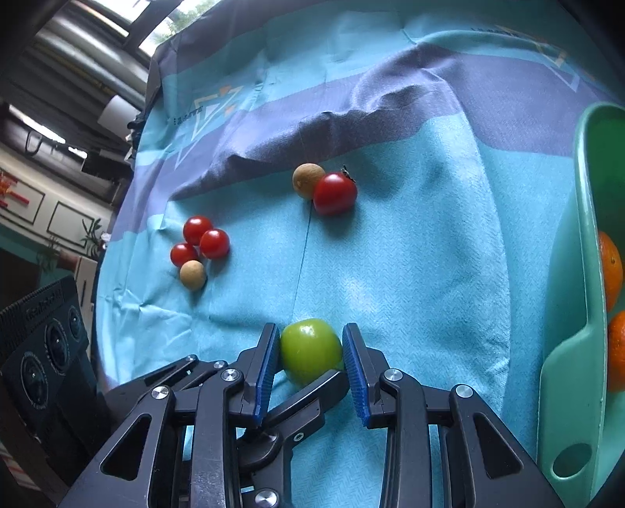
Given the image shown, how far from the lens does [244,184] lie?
204 mm

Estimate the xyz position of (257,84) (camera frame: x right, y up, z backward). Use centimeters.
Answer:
(-9.0, 30.7, -30.9)

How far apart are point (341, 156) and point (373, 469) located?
0.197 m

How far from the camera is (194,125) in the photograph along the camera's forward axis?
0.373 meters

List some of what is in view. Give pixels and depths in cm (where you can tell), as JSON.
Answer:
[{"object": "green bowl", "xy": [586, 297]}, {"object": "small green fruit", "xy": [310, 349], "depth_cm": 10.8}]

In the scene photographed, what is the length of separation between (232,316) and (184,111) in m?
0.490

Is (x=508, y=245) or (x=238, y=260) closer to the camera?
(x=508, y=245)

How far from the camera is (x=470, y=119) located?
12.3 cm

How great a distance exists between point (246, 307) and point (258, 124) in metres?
0.218

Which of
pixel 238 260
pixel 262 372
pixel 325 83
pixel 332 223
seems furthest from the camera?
pixel 325 83

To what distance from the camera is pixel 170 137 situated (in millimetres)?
402

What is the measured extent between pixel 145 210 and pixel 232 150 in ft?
0.854

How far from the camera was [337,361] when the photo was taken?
111 mm

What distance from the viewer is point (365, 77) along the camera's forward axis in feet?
0.523

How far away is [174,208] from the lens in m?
0.241

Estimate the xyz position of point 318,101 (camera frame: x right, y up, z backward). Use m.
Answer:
(0.008, 0.181, -0.216)

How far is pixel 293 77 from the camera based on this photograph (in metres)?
0.264

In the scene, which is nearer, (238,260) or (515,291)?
(515,291)
